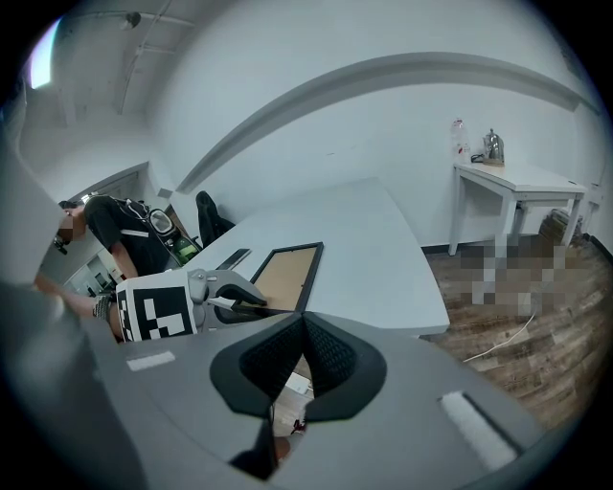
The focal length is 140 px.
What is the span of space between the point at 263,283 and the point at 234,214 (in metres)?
1.683

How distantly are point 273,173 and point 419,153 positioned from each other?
1137 mm

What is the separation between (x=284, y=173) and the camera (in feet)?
3.818

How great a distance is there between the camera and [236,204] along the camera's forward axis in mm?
1593

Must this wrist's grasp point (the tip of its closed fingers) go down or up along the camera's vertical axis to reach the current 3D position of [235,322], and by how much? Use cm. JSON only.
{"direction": "down", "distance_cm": 6.1}

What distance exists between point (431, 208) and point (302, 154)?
1.061 meters

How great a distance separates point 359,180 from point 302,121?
1.998 ft

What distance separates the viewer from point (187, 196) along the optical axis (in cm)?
186.7

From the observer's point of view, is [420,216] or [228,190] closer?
[420,216]

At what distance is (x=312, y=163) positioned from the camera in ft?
3.385

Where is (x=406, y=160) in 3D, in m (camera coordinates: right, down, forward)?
(0.657, -0.549, 0.772)

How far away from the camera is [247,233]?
2.363 feet

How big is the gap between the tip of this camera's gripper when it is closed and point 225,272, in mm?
150

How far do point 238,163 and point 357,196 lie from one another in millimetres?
1253

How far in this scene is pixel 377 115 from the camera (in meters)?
0.683

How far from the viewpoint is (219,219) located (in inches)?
62.64

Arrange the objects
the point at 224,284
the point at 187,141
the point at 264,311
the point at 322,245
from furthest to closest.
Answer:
the point at 187,141, the point at 322,245, the point at 264,311, the point at 224,284

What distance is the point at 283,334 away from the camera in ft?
0.259

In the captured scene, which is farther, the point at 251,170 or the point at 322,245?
the point at 251,170

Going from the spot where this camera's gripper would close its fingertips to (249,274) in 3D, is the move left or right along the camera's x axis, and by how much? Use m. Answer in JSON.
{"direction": "left", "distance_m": 0.152}

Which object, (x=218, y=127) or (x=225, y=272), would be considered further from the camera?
(x=218, y=127)

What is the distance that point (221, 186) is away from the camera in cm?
152.0

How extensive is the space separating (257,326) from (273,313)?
0.544ft

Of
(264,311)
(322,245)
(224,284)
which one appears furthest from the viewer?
(322,245)

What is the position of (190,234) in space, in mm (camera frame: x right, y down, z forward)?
(-2332, -162, 2425)

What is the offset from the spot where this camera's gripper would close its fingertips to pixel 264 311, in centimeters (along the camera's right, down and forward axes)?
(-6.8, 6.8, 13.0)

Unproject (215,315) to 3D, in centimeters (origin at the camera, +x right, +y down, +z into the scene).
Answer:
(-12.2, 9.7, 16.4)
